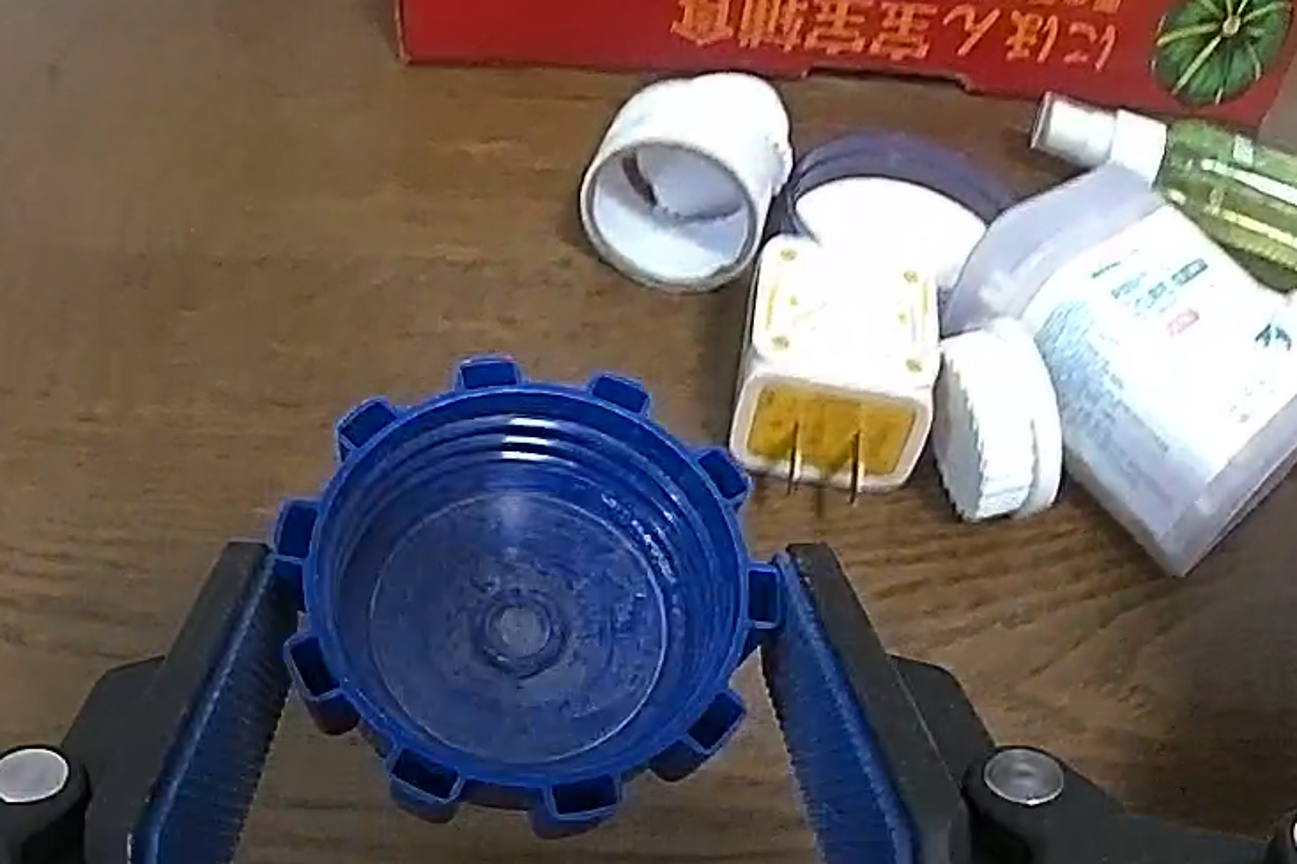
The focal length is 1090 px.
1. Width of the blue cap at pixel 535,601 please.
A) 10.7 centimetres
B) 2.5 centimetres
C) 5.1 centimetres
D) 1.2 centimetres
C
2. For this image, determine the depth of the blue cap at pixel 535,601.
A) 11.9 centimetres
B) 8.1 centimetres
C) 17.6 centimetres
A
